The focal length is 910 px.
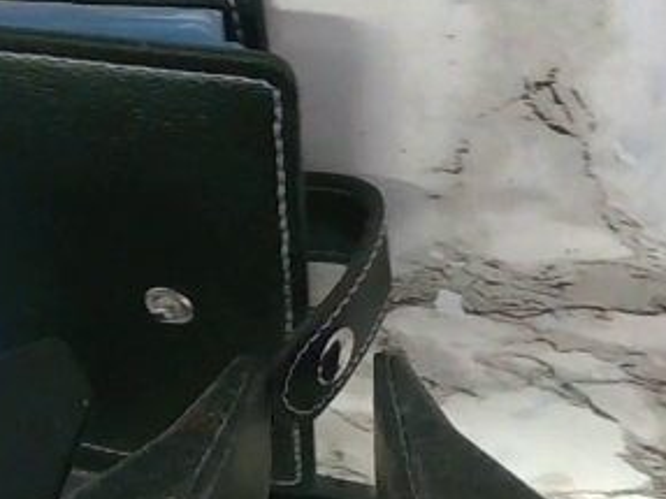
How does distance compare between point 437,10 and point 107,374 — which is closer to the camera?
point 437,10

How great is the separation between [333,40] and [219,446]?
7.1 cm

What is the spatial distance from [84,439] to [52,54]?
0.329 ft

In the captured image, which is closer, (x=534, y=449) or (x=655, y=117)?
(x=655, y=117)

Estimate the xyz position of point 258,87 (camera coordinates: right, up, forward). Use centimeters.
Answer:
(-1.0, 2.3, 12.8)

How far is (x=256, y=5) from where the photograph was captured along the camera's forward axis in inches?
5.48

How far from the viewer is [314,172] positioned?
6.45 inches

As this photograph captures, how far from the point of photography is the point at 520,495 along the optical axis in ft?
0.283

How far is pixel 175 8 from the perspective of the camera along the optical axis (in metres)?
0.140

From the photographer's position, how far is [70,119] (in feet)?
0.459

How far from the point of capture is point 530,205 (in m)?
0.160

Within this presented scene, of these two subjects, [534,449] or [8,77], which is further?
[534,449]

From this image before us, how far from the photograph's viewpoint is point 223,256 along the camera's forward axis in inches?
5.96

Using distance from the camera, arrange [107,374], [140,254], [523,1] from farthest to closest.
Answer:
[107,374] → [140,254] → [523,1]

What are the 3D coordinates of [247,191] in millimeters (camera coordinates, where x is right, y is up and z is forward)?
(-13, 9, 141)

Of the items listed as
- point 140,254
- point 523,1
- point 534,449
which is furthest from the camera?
point 534,449

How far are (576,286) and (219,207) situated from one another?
0.231ft

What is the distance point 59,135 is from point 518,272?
0.086 meters

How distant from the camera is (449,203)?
0.163 meters

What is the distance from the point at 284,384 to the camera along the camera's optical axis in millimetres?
137

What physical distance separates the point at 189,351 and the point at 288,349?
1.51 inches

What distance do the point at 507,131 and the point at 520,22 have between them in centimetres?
2.0

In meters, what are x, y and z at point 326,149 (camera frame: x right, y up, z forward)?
(-0.001, 0.017, 0.160)
